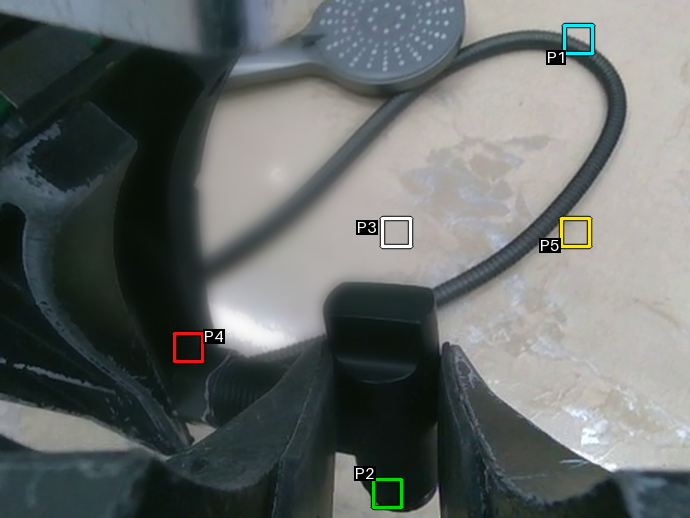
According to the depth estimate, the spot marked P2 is 144 millimeters from the camera.
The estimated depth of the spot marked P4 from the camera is 171 millimeters.
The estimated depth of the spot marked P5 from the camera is 396 millimeters.
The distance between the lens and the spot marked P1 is 452 millimeters.
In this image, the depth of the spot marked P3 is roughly 409 millimeters.
